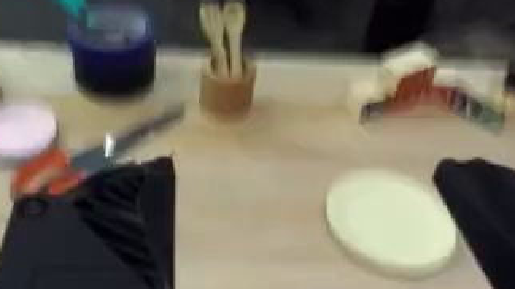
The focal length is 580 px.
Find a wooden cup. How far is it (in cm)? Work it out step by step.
Position in the image: (228, 92)
Edges: (201, 89), (253, 89)
Span in pixels = 253 - 201 = 52 px
True span ≈ 5.6 cm
Distance = focal length · true span / span in pixels = 580 · 5.6 / 52 = 62.5 cm
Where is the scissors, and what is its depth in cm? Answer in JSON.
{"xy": [58, 170], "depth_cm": 55.3}
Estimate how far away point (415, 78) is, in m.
0.637
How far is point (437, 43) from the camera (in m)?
2.234
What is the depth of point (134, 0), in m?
2.609
